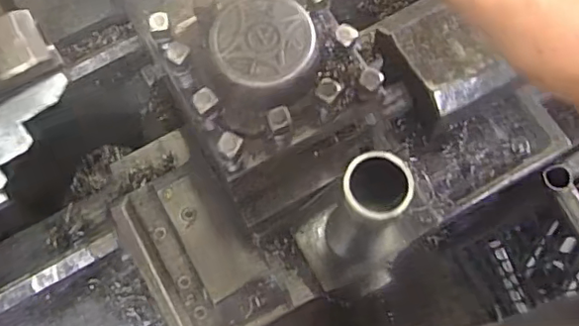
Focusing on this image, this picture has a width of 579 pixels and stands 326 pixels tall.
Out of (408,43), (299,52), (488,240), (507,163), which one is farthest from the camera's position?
(488,240)

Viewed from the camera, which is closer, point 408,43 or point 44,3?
point 408,43

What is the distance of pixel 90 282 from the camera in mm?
690

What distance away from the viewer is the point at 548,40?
35.6 cm

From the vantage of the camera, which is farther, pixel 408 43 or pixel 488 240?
pixel 488 240

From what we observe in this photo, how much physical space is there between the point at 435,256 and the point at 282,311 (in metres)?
0.964

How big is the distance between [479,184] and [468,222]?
691 millimetres

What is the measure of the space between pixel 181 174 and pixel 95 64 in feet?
0.640

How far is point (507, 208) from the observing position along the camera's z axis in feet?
3.759

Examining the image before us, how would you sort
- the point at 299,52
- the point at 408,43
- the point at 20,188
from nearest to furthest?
the point at 299,52
the point at 408,43
the point at 20,188

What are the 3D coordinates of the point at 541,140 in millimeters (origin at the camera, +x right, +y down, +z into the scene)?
(284, -26, 668)

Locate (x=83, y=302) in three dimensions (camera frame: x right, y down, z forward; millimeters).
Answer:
(-245, 166, 688)

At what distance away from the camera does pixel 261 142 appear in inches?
18.54

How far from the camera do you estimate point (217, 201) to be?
62.5cm

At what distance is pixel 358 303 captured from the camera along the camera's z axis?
1429mm

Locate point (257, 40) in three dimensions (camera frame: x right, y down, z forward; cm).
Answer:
(-2.5, -9.6, 45.4)

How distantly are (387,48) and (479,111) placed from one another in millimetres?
138

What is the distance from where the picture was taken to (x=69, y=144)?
3.069 feet

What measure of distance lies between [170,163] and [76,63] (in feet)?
0.588

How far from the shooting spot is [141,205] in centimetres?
63.8

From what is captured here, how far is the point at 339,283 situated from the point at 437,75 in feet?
0.756

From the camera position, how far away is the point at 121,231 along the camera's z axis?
627 mm

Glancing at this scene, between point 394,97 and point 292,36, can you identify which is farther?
point 394,97
